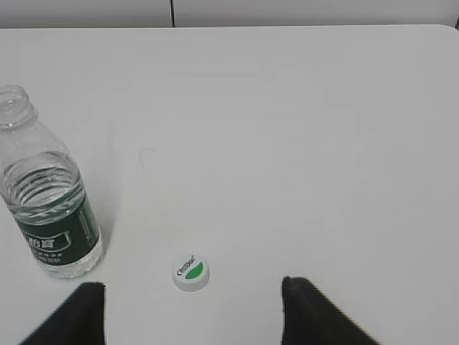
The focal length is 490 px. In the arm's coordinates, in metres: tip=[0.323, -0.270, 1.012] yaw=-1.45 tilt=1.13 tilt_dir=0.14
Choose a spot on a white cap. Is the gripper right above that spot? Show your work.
White cap: at (190, 269)
Going straight down, the gripper lands: below the image
Error right in the image ≈ -0.006 m
Error up in the image ≈ 0.170 m
Image right, in the arm's axes = (cos(yaw), sin(yaw)) = (cos(-1.45), sin(-1.45)) = (0.121, -0.993)
Image up, in the arm's axes = (-sin(yaw), cos(yaw)) = (0.993, 0.121)
Move = error right × image right + error up × image up = -0.006 × (0.121, -0.993) + 0.170 × (0.993, 0.121) = (0.168, 0.027) m
New position = tip + move = (0.323, -0.270) + (0.168, 0.027) = (0.491, -0.243) m
Distance to move = √(0.168² + 0.027²) = 0.170 m
Lined up (within 0.02 m)? 0.170 ≥ 0.02, so no
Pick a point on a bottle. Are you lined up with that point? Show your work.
Bottle: at (38, 175)
Going straight down, the gripper lands: below the image
Error right in the image ≈ -0.109 m
Error up in the image ≈ 0.187 m
Image right, in the arm's axes = (cos(yaw), sin(yaw)) = (cos(-1.45), sin(-1.45)) = (0.121, -0.993)
Image up, in the arm's axes = (-sin(yaw), cos(yaw)) = (0.993, 0.121)
Move = error right × image right + error up × image up = -0.109 × (0.121, -0.993) + 0.187 × (0.993, 0.121) = (0.173, 0.131) m
New position = tip + move = (0.323, -0.270) + (0.173, 0.131) = (0.496, -0.139) m
Distance to move = √(0.173² + 0.131²) = 0.217 m
Lined up (within 0.02 m)? 0.217 ≥ 0.02, so no
